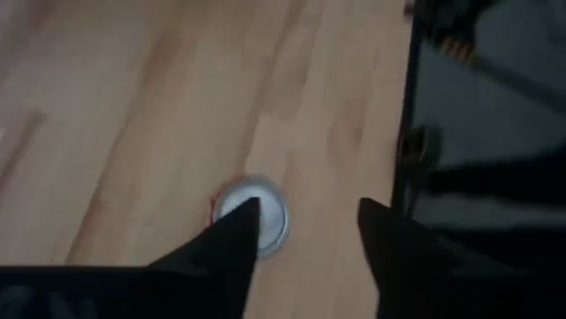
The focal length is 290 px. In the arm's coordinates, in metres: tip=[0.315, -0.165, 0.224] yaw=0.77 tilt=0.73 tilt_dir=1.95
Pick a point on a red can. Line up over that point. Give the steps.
Red can: at (271, 216)
Where the gripper would land: (227, 240)
Error right in the picture ≈ 0.014 m
Error up in the picture ≈ 0.012 m
Picture right, in the arm's axes = (cos(yaw), sin(yaw)) = (cos(0.77), sin(0.77)) = (0.718, 0.696)
Picture up, in the arm's axes = (-sin(yaw), cos(yaw)) = (-0.696, 0.718)
Move = error right * picture right + error up * picture up = 0.014 * (0.718, 0.696) + 0.012 * (-0.696, 0.718) = (0.002, 0.018) m
New position = tip + move = (0.315, -0.165) + (0.002, 0.018) = (0.317, -0.147) m
Distance to move = sqrt(0.002^2 + 0.018^2) = 0.018 m
Lined up before moving (within 0.02 m)? 0.018 < 0.02, so yes
